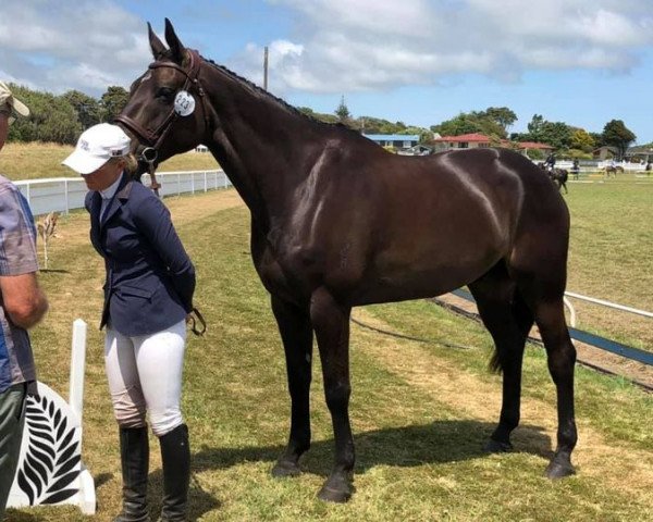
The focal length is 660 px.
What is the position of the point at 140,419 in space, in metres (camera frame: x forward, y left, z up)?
(3.30, 0.93, -0.79)

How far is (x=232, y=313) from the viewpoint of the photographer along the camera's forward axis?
8531 mm

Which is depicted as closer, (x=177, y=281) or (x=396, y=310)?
(x=177, y=281)

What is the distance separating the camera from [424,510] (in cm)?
366

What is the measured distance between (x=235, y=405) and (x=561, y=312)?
2.60 metres

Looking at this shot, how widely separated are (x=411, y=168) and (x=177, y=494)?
228 cm

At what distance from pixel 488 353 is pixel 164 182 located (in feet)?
71.0

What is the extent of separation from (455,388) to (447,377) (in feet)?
1.01

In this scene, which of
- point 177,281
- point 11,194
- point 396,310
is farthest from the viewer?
point 396,310

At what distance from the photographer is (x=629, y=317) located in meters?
9.05

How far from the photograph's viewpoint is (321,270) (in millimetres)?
3576

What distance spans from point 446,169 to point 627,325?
5.49m

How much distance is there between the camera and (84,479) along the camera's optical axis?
11.5 feet

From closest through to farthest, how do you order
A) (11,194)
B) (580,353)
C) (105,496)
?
(11,194), (105,496), (580,353)

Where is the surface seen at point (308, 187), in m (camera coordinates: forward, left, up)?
(3.67, 0.10, 0.41)

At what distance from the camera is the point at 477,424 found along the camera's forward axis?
511cm

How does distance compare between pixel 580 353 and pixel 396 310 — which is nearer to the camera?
pixel 580 353

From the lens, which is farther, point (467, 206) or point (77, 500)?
point (467, 206)

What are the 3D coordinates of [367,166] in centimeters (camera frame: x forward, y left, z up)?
(382, -24, 55)

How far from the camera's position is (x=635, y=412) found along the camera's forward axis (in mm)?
5363

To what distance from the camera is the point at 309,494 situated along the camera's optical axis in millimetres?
3820

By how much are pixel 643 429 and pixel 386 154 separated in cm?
298

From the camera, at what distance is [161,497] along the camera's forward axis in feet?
12.1
